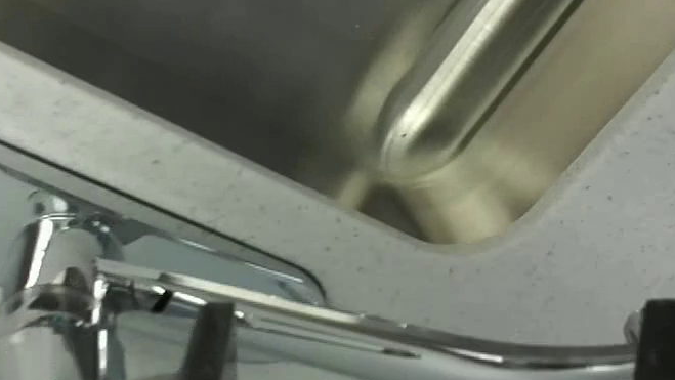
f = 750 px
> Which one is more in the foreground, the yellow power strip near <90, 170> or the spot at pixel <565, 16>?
Can't see any yellow power strip.
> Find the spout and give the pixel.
<388, 347>
